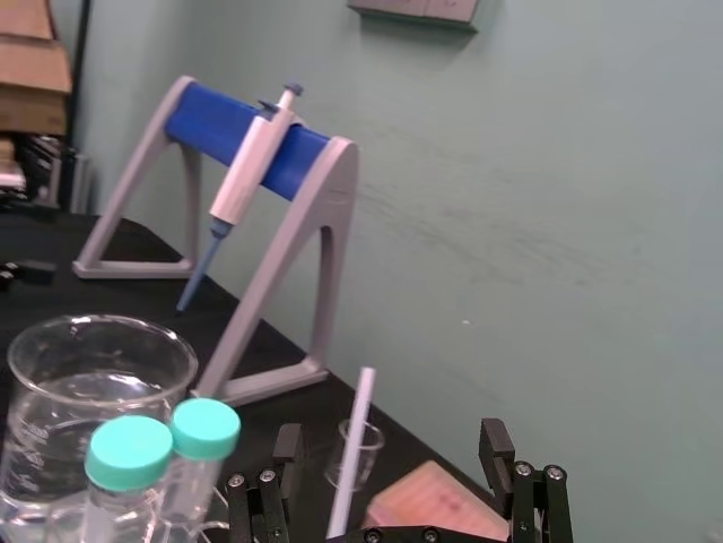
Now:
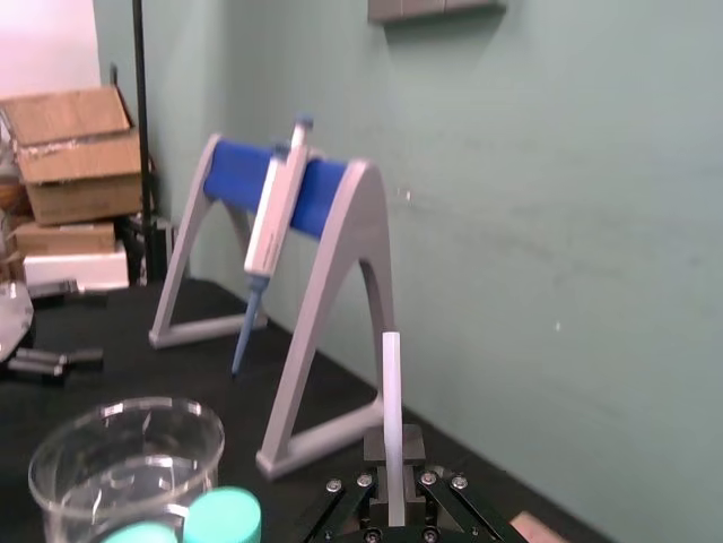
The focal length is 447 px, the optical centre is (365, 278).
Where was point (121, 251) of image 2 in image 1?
[18, 173]
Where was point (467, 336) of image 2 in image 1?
[385, 320]
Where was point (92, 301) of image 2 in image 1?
[40, 214]
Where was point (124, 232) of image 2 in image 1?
[25, 153]
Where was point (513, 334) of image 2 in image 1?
[427, 323]
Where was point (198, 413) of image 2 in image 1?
[172, 339]
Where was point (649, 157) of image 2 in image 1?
[567, 191]
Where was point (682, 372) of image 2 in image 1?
[559, 373]
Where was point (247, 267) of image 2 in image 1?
[215, 212]
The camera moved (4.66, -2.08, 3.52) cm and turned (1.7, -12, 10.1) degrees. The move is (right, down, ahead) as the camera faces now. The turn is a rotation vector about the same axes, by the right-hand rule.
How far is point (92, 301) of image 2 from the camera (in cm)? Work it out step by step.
Match in image 1: (40, 214)
Lens distortion: small
With the camera's turn undone = (40, 214) rotated by (-1.7, 12, -10.1) degrees = (162, 278)
Disparity in x = 162 - 92 = 70 px
Pixels from centre = 162 - 365 = -203 px
Depth = (focal length · move right - pixels from centre · move ahead) / disparity = (447 · 4.66 - (-203) · 3.52) / 70 = (2083.02 - (-714.56)) / 70 = 2797.58 / 70 = 40.0 cm
